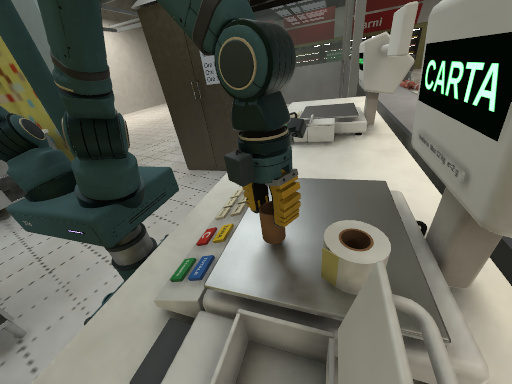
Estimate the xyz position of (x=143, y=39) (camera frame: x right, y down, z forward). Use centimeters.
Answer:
(-644.3, -873.3, 1187.5)

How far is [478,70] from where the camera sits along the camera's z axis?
0.188 meters

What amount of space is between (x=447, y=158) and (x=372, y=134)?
0.916 metres

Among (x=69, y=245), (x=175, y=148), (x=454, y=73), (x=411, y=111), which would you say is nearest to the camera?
(x=454, y=73)

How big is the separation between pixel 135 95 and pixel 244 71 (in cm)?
1424.2

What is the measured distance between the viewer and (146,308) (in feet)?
1.275

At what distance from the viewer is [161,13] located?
7.236 ft

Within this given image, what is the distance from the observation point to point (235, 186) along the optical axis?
755mm

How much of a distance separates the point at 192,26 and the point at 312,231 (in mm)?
327

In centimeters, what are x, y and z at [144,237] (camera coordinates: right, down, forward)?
(-41.7, 17.0, 77.6)

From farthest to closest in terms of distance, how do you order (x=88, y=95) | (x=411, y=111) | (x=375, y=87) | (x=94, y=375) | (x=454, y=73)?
(x=411, y=111) > (x=375, y=87) > (x=88, y=95) > (x=94, y=375) > (x=454, y=73)

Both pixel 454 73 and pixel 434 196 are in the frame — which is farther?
pixel 434 196

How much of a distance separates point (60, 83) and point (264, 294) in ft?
1.668

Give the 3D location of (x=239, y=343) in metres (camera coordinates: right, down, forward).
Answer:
(-0.021, 0.197, 0.270)

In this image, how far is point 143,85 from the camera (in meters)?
12.041

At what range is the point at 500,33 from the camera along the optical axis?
6.36 inches

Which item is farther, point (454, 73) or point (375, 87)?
point (375, 87)

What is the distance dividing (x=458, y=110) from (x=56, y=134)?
441.1 cm

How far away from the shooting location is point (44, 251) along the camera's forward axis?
6.493 ft

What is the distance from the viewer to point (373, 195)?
16.98 inches

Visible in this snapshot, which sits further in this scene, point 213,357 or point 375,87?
point 375,87

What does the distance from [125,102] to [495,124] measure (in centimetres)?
1384.6

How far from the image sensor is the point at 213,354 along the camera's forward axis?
259mm
